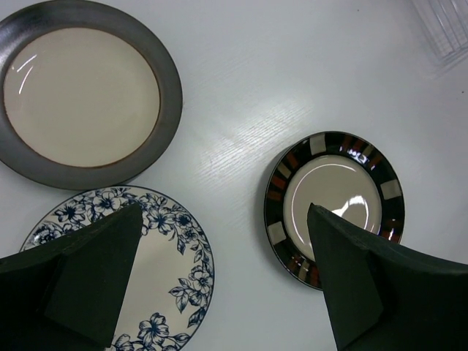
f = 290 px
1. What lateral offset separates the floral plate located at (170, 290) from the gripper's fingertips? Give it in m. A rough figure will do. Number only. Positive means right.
-0.08
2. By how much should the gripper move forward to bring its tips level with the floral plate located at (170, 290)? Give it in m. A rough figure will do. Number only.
0.04
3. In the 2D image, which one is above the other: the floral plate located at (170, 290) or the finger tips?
the finger tips
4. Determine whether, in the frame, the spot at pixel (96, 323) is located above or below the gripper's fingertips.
below
